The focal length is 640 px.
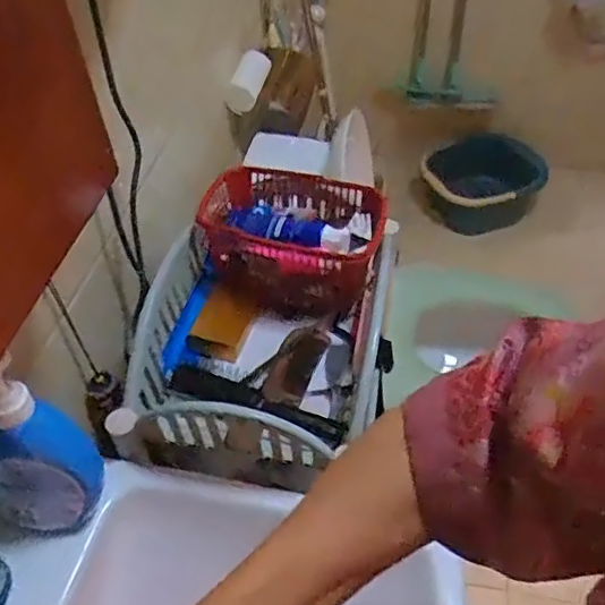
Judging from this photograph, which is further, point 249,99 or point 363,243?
point 249,99

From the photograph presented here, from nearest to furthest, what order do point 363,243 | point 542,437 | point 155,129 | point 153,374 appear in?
point 542,437
point 153,374
point 363,243
point 155,129

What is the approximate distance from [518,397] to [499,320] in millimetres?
1013

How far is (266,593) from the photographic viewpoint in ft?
1.048

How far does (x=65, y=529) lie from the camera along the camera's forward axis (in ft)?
1.916

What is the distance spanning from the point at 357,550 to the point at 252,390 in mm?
361

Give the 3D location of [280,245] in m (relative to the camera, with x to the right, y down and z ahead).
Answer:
(-0.024, -0.062, 0.689)

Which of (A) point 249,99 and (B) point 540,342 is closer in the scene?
(B) point 540,342

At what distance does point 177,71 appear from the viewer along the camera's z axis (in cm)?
117.7

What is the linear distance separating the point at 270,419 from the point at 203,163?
857mm

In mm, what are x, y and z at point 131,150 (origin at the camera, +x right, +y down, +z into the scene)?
(-193, -172, 724)

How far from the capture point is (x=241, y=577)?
330mm

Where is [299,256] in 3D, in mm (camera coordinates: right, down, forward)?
(-3, -49, 685)

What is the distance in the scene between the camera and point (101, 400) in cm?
76.2

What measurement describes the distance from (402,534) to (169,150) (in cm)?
112.4

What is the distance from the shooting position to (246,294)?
756 mm

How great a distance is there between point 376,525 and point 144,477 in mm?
353

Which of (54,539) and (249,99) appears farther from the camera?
(249,99)

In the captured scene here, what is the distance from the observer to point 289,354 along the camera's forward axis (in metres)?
0.719

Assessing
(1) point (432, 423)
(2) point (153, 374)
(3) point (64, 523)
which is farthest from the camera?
(2) point (153, 374)

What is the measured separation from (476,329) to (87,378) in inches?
32.67

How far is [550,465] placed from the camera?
311mm

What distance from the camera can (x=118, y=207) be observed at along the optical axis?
0.744m
